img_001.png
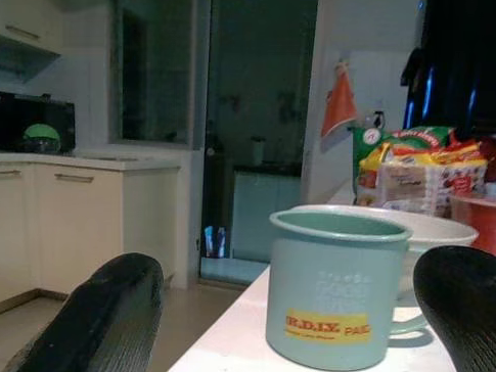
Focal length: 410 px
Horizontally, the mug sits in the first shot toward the right.
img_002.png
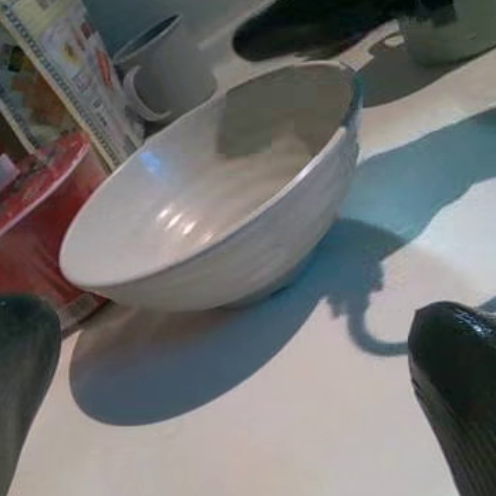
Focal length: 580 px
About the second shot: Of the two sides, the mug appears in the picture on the left.
